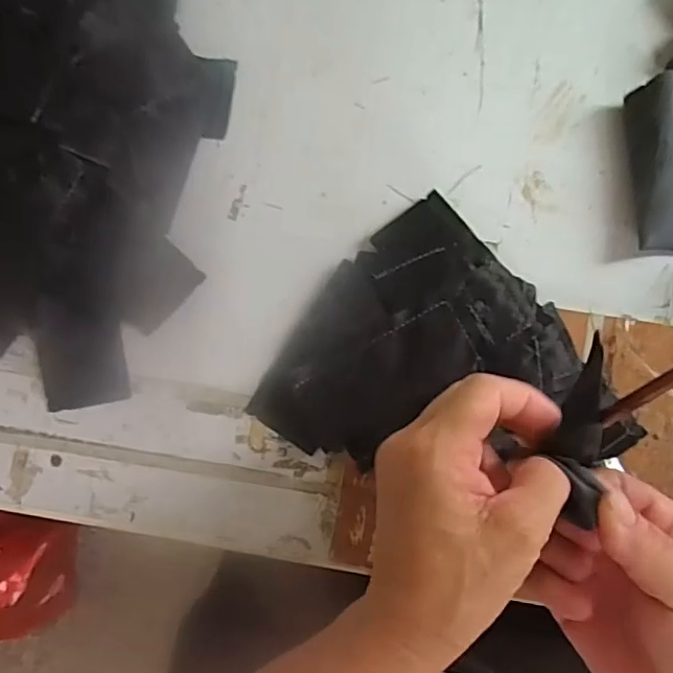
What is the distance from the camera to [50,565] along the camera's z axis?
40.95 inches

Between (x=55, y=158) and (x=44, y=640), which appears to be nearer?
(x=55, y=158)

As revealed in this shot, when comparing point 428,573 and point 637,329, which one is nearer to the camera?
point 428,573

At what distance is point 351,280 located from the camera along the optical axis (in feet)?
1.264

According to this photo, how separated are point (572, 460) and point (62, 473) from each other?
319 millimetres

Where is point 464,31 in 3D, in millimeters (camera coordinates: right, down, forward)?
(89, -200, 444)

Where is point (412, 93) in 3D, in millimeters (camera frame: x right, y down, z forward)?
(53, -157, 434)

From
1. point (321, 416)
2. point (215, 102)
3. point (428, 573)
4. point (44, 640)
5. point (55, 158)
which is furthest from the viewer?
point (44, 640)

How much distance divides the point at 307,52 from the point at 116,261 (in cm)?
19.4

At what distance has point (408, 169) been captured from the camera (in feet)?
1.372

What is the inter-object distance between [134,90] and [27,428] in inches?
9.04

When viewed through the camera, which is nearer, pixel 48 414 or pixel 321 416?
pixel 321 416

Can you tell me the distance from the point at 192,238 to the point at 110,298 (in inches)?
2.58

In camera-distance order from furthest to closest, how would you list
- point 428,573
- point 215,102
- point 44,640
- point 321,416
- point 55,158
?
point 44,640 → point 215,102 → point 55,158 → point 321,416 → point 428,573

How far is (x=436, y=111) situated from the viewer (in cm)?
42.9

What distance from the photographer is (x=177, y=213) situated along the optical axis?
1.378 ft

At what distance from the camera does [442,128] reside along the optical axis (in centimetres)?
42.4

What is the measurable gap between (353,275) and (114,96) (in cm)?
19.2

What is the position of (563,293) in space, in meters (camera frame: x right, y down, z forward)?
(0.146, -0.025, 0.383)

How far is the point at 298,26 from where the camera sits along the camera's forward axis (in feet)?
1.508

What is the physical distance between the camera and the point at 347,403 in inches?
14.16

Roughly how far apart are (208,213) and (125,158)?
58 millimetres

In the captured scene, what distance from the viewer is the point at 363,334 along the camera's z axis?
1.210ft
